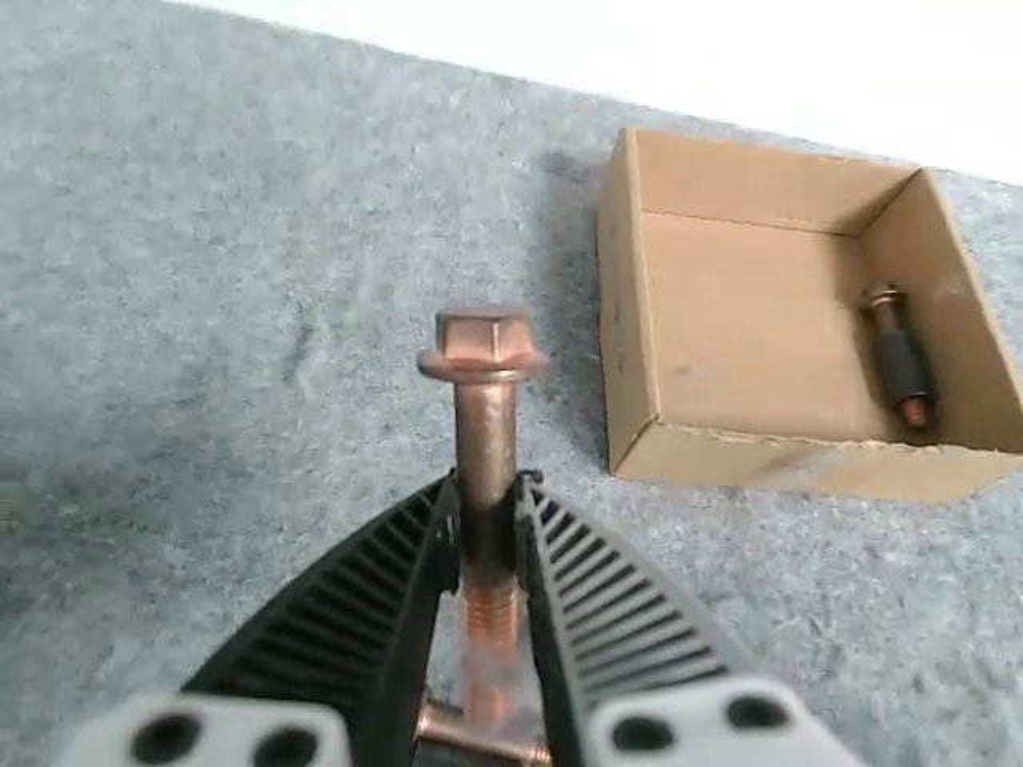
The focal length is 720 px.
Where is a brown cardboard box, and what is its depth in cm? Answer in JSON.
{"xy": [740, 251], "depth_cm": 35.6}
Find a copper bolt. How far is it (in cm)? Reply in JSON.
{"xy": [485, 352], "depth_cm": 11.0}
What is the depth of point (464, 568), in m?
0.12
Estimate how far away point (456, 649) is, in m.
0.24
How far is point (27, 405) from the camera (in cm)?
26.7
